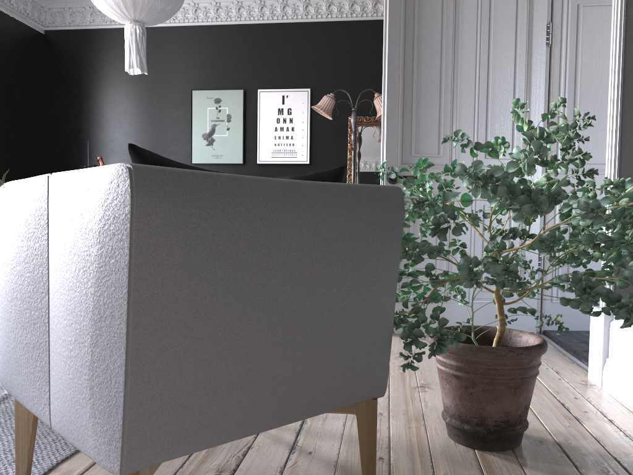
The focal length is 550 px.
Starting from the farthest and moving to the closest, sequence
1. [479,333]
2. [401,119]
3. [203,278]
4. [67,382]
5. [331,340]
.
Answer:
[401,119]
[479,333]
[331,340]
[67,382]
[203,278]

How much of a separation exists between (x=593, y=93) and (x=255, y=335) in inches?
132

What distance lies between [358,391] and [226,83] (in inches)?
286

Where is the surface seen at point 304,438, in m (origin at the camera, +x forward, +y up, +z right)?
(1.80, -0.62, -0.04)

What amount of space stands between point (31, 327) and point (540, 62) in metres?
3.37

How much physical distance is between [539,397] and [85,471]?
173 cm

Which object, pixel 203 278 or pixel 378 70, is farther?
pixel 378 70

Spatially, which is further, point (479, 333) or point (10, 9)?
point (10, 9)

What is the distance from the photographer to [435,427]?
75.3 inches

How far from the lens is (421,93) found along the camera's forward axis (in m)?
3.44

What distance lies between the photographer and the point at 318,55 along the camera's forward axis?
7.74 meters

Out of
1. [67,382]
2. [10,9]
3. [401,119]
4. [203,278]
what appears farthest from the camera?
[10,9]

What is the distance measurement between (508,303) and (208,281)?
110 cm

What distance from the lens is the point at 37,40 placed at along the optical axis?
26.6 ft

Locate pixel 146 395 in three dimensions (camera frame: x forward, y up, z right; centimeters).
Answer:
(96, -26, -30)

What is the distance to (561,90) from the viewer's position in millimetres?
3539

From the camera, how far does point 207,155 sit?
26.1 ft

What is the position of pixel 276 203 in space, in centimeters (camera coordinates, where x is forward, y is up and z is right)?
(109, 9, -8)

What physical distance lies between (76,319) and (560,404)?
1.90 meters

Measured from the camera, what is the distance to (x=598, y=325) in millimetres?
2442

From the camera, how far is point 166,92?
8052 millimetres

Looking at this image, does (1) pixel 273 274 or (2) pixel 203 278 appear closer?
(2) pixel 203 278

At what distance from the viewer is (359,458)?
5.42 feet
